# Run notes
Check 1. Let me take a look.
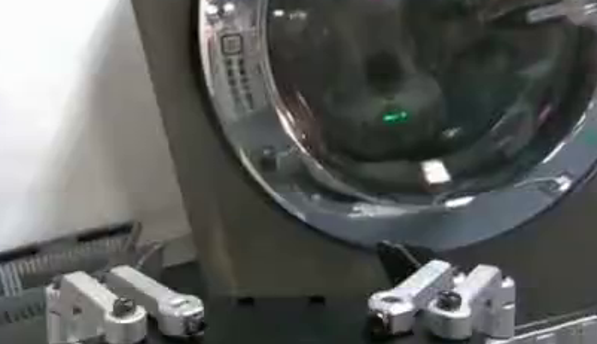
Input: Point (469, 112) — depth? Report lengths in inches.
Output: 24 inches
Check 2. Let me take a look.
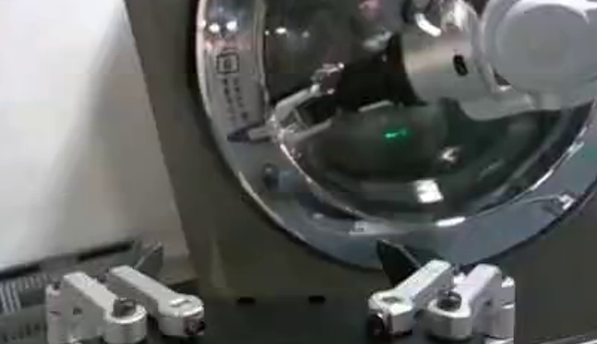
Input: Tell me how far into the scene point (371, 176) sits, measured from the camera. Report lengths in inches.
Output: 24 inches
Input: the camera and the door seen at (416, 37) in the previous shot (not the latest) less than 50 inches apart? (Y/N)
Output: Y
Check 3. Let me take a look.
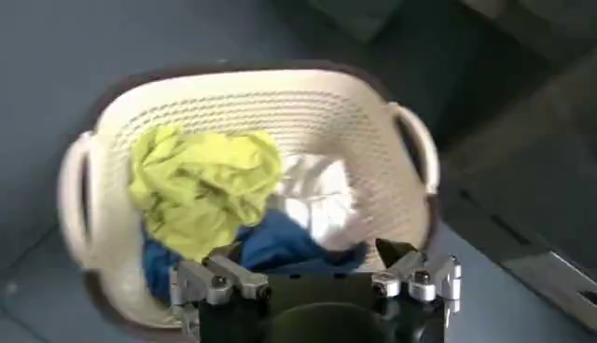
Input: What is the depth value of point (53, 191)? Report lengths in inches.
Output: 19 inches
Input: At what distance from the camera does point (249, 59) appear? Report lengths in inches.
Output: 29 inches
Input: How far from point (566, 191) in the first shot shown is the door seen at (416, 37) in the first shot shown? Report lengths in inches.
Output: 9 inches
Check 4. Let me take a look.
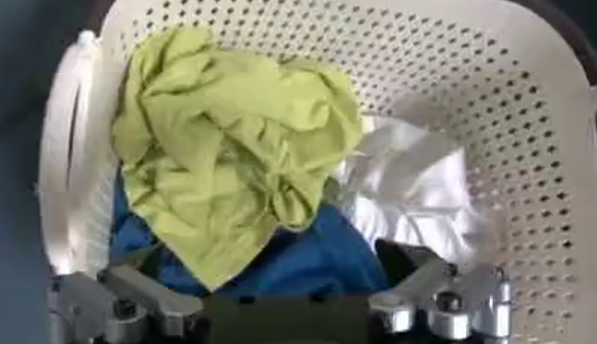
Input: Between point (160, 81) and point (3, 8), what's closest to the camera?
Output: point (160, 81)
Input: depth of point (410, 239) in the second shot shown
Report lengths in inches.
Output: 23 inches
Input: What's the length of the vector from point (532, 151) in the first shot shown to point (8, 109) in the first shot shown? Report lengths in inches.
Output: 48 inches
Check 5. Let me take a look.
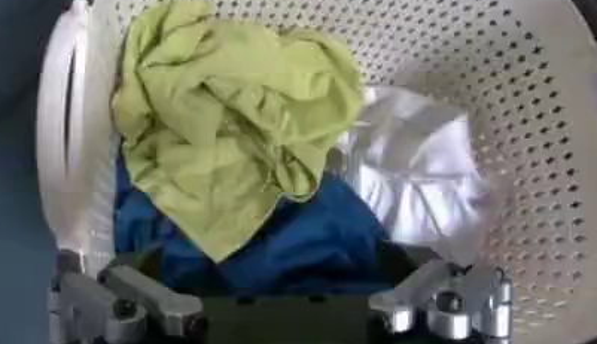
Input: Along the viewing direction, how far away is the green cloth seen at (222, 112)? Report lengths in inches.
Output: 15 inches
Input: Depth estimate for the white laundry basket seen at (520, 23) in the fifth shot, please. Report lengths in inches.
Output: 17 inches
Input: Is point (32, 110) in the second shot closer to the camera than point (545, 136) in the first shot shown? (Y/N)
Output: N
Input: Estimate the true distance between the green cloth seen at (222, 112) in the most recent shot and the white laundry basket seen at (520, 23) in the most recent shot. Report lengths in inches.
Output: 10 inches
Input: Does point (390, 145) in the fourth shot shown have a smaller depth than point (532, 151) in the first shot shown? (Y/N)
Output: Y
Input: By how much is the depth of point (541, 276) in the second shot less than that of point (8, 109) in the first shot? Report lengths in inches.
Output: 24 inches
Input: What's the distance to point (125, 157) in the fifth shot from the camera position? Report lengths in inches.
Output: 15 inches
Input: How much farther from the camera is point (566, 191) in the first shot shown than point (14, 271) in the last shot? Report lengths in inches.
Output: 7 inches
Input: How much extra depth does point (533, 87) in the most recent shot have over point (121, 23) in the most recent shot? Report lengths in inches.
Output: 3 inches
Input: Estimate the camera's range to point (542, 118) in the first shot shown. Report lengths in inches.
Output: 24 inches
